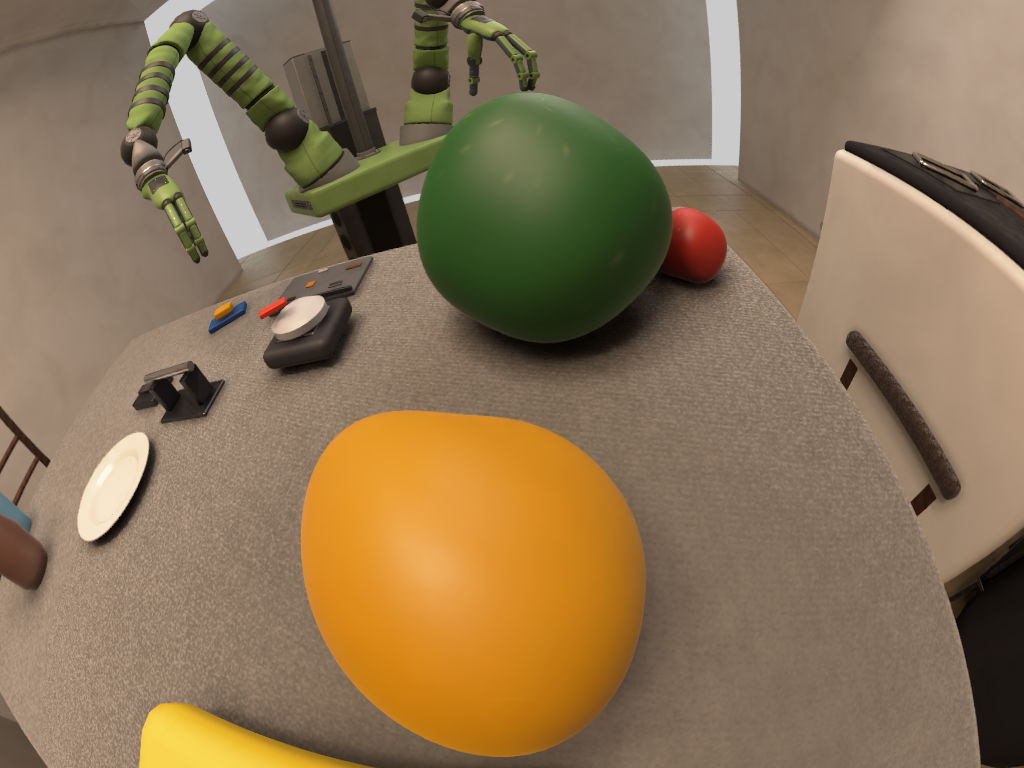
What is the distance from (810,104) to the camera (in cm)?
158.8

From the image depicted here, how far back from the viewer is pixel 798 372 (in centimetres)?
36.7

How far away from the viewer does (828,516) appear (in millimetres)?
254

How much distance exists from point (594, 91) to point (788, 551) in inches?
157.21

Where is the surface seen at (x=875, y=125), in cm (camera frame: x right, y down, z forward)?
(190.6, -135.5, 114.9)

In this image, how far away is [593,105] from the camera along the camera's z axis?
308.3 centimetres

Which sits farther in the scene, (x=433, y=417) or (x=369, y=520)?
(x=433, y=417)

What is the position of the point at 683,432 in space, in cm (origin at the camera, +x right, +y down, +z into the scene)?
(16.0, 4.5, 34.8)

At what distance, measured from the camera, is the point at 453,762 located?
0.604 ft

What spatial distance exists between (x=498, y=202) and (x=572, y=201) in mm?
64

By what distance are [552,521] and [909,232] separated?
0.955m

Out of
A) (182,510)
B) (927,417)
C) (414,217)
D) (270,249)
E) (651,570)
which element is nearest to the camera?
(651,570)

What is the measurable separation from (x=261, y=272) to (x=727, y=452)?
3945mm

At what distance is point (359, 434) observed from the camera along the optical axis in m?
0.178

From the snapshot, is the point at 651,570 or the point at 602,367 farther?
the point at 602,367

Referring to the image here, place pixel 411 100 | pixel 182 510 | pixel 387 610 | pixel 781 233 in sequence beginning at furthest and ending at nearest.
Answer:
pixel 781 233 > pixel 411 100 > pixel 182 510 > pixel 387 610

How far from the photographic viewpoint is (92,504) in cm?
38.6

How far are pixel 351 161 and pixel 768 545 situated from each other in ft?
3.692

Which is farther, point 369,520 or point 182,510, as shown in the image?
point 182,510

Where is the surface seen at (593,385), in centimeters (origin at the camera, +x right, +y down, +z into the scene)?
(8.5, 0.2, 41.0)

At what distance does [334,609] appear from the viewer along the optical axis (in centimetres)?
12.6

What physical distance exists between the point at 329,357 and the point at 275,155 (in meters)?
4.189

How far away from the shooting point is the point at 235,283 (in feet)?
10.321
